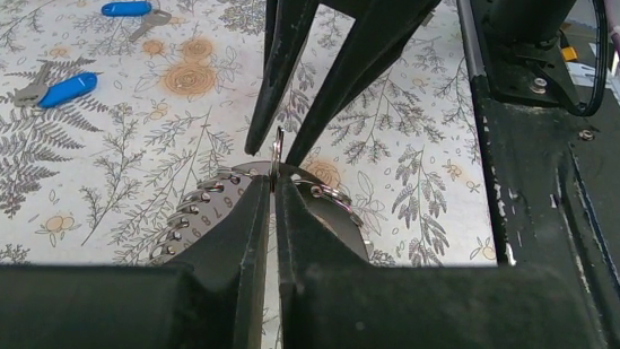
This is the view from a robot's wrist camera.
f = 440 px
What's the distance between the gripper's fingertips and the blue key @ x=81, y=84 (mm)? A rough figure will do. Leave out the unit.

256

